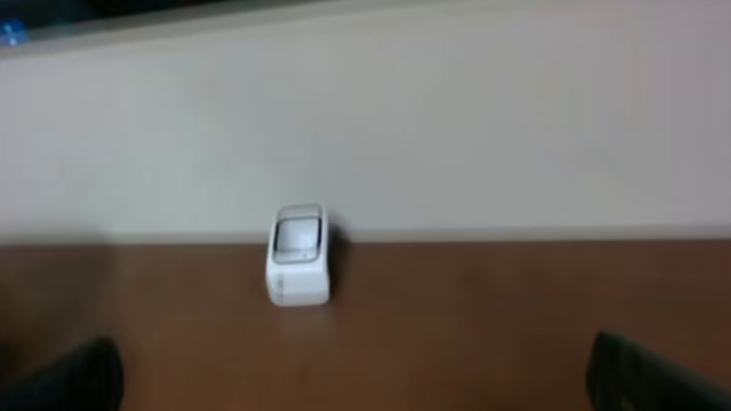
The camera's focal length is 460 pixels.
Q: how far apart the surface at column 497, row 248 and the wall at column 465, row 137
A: 0.183 m.
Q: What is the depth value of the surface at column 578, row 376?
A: 0.524 m.
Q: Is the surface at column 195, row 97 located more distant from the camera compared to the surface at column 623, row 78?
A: Yes.
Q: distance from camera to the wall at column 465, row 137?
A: 0.662 m.
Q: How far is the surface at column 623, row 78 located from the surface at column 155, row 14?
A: 0.671 m.
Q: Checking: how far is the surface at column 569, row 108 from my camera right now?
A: 0.617 m.
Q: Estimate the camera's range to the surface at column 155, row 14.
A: 0.697 m.
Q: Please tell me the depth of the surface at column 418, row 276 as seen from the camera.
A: 0.691 m.
